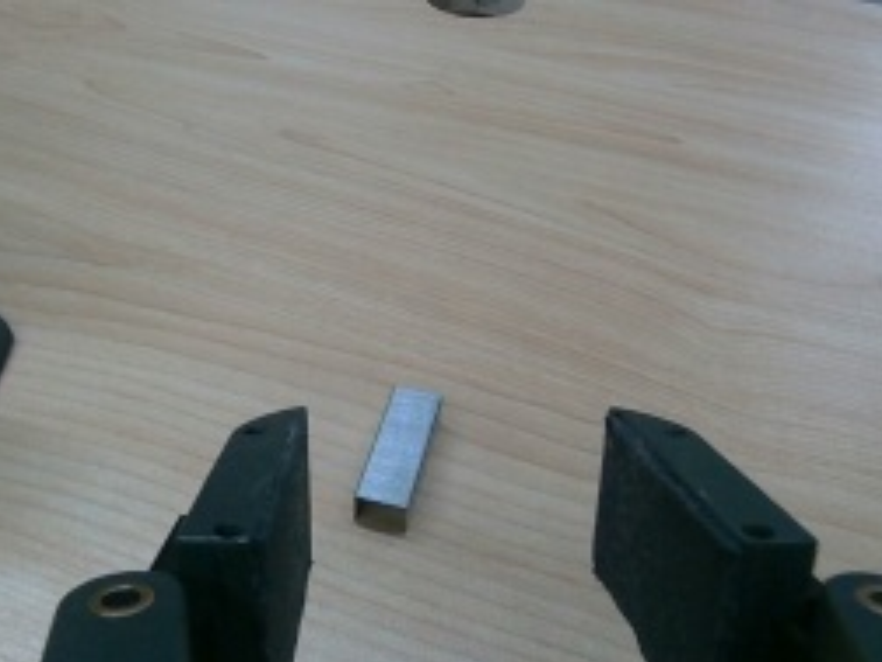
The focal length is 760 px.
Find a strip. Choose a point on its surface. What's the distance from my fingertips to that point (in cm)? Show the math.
Where the fingertips would meet: at (450, 464), depth ≈ 11.2 cm
Strip: at (404, 460), depth ≈ 17.7 cm
Ahead = object depth − fingertip depth = 17.7 − 11.2 = 6.5 cm
Right of the fingertips ≈ -0.6 cm
Down from the fingertips ≈ 0.3 cm
Distance = √(ahead² + right² + down²) = √(6.5² + (-0.6)² + 0.3²) = 6.5 cm
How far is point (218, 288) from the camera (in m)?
0.229
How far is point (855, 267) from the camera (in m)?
0.246
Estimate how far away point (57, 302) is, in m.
0.223
